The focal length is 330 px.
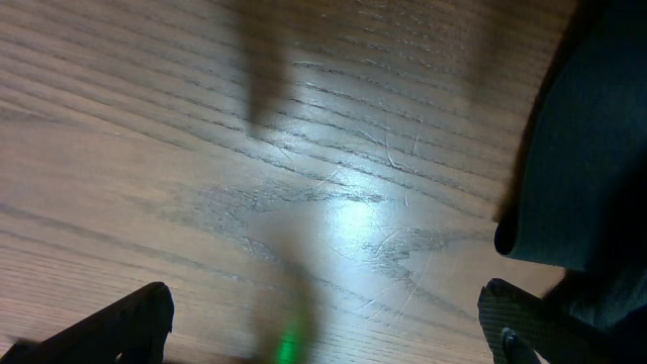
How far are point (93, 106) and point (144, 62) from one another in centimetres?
3.3

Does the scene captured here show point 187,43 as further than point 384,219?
No

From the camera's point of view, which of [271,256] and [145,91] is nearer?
[145,91]

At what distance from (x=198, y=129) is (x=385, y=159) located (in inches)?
3.12

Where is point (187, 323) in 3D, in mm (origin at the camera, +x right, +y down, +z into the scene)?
(-91, 92, 215)

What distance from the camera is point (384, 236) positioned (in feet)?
0.53

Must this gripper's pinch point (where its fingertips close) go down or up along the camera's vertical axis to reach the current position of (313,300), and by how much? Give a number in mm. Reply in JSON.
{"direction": "down", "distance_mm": 35}

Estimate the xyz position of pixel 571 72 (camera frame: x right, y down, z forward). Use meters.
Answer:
(0.084, -0.038, 0.112)

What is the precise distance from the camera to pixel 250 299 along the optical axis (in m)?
0.20

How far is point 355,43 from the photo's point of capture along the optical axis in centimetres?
11.5

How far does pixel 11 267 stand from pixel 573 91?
0.30 meters

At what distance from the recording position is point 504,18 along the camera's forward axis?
10.7 cm

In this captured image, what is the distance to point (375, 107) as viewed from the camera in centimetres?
12.6

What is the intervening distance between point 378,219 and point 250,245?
68 millimetres

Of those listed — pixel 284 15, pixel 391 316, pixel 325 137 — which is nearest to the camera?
pixel 284 15

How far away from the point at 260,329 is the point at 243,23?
18.0 centimetres

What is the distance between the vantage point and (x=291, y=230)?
0.537 feet

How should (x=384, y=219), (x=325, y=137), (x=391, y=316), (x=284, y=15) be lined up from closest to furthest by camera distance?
1. (x=284, y=15)
2. (x=325, y=137)
3. (x=384, y=219)
4. (x=391, y=316)

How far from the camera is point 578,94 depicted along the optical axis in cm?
11.5

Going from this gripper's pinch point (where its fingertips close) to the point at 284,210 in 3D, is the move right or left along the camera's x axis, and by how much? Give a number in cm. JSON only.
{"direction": "left", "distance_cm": 1.9}

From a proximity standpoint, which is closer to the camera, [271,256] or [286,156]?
[286,156]

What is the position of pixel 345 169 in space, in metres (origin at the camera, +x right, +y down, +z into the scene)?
(0.008, -0.006, 0.142)

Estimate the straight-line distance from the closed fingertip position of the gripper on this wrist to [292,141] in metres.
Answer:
0.07

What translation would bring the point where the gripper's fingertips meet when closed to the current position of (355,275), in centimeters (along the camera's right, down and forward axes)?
(1.7, 1.7, 8.3)

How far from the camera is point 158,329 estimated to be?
8.9cm

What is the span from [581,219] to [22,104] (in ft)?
0.80

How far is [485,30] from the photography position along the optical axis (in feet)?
0.36
